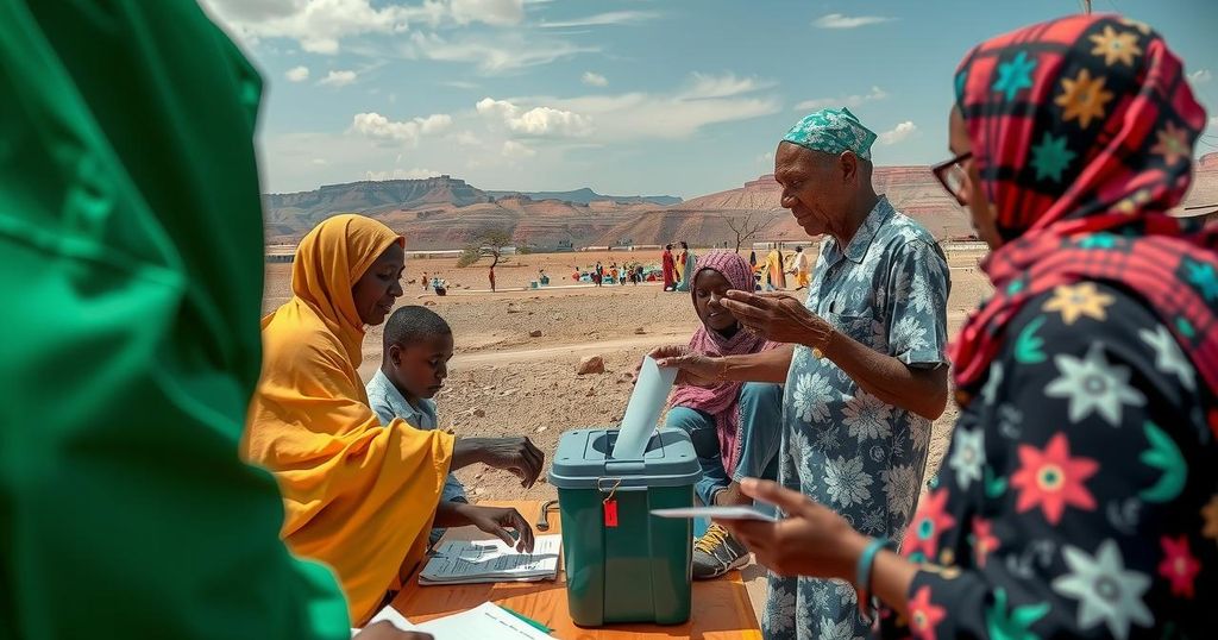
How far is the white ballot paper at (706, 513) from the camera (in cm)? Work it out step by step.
Opposite edges: (650, 511), (772, 515)
Actual size parallel to the image plane: about 20.7 cm
Size in the image = sqrt((772 - 650)^2 + (515 - 511)^2) = 122 px
Focal length: about 830 px
Distance from the camera = focal length * actual size / size in the image = 830 * 20.7 / 122 = 140.8 cm
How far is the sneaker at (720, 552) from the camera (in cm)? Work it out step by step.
Opposite edges: (691, 556), (750, 556)
Actual size parallel to the image plane: about 22.6 cm
Size in the image = 750 - 691 = 59 px
Distance from the camera = focal length * actual size / size in the image = 830 * 22.6 / 59 = 317.9 cm
